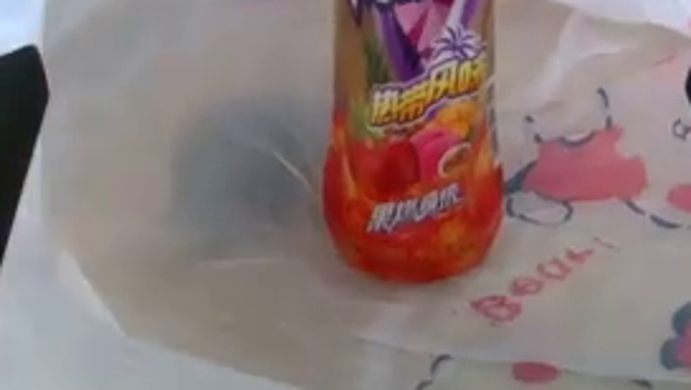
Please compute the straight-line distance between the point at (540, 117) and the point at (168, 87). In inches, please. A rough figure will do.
Somewhere around 6 inches.
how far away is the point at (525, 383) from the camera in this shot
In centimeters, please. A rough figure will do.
Looks like 27 centimeters.
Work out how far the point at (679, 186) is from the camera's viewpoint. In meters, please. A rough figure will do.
Looks like 0.34 meters.
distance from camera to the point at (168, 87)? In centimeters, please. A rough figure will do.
29 centimeters, roughly.
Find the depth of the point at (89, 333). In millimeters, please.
Close to 199 millimeters.
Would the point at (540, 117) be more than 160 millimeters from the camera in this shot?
yep
